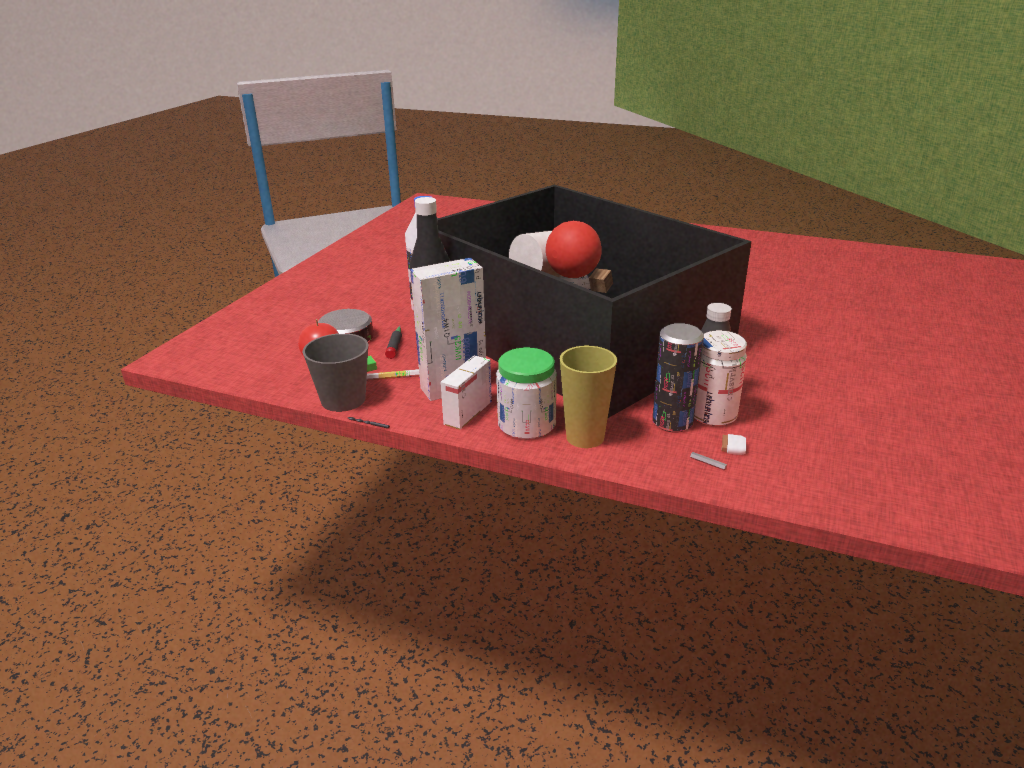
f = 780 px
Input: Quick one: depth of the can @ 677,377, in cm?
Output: Approx. 96.3 centimeters
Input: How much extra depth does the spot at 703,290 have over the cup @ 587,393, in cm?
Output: Approx. 15.2 centimeters
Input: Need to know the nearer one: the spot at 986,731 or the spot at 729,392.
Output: The spot at 729,392
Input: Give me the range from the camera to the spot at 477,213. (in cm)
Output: Approx. 127.4 centimeters
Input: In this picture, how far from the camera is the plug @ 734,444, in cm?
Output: Approx. 96.4 centimeters
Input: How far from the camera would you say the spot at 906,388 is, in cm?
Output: Approx. 109.4 centimeters
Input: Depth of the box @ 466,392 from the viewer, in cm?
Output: Approx. 101.1 centimeters
